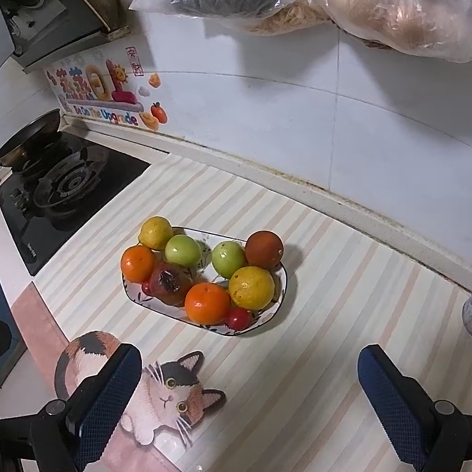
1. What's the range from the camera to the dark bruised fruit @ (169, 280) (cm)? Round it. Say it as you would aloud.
Thirty-nine centimetres
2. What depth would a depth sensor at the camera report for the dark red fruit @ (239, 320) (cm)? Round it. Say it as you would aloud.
Thirty-eight centimetres
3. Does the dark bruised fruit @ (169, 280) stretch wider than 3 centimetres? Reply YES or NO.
YES
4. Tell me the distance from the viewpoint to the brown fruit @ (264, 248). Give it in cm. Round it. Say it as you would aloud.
Thirty-nine centimetres
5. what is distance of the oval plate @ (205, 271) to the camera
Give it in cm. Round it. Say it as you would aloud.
Forty-six centimetres
